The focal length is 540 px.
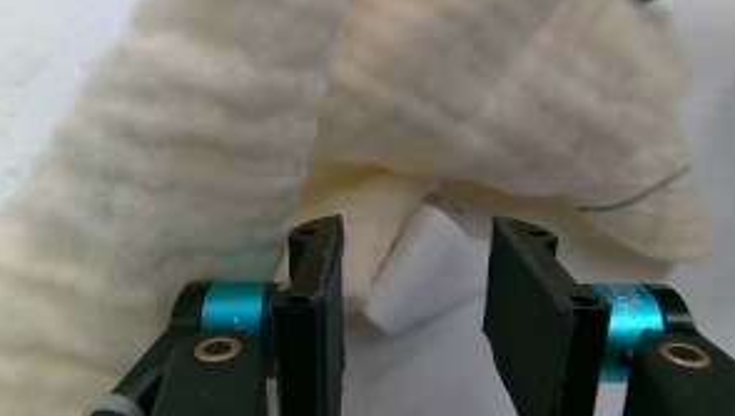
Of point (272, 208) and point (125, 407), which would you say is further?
point (272, 208)

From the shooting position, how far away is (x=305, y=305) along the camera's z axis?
69 mm

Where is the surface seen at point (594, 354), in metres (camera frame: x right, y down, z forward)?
(0.029, 0.019, 0.069)

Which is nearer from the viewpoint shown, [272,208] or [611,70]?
[272,208]

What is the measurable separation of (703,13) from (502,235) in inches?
8.07

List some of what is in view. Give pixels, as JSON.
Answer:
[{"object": "cloth", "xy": [210, 150]}]

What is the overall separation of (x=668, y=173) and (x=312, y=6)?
4.08 inches

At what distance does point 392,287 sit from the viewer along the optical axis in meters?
0.12

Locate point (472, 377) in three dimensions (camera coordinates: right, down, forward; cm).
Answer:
(2.6, 4.2, 13.3)

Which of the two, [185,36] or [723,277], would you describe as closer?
[185,36]

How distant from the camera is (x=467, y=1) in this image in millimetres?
107

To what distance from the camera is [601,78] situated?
12.5 cm

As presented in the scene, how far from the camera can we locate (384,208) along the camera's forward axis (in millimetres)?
117

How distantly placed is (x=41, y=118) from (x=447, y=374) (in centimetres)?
14.6

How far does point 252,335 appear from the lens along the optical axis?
69mm

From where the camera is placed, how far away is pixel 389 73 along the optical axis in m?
0.11

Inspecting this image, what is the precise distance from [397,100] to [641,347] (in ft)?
0.22

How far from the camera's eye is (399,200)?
0.12m
